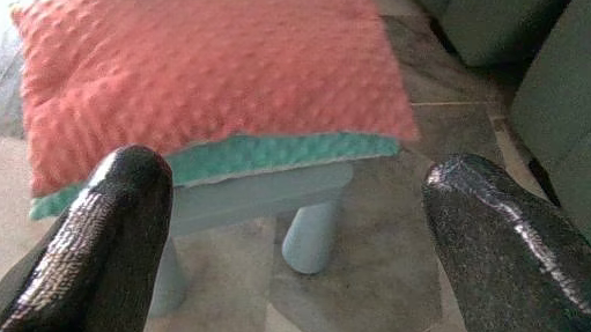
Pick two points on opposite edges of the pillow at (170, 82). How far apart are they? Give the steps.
Physical size: about 39.8 cm
Edges: (24, 109), (389, 43)
Size in the image = sqrt((389 - 24)^2 + (109 - 43)^2) = 371 px
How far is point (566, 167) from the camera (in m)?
0.87
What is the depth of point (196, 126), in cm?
45.8
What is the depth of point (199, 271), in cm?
80.6
